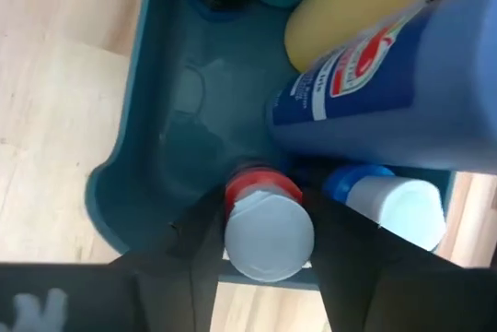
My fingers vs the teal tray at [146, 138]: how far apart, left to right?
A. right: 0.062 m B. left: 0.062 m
B.
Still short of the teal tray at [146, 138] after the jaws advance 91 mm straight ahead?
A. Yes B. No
B.
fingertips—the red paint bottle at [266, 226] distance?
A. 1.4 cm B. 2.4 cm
B.
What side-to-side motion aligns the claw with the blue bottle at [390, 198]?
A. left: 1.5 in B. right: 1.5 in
B.
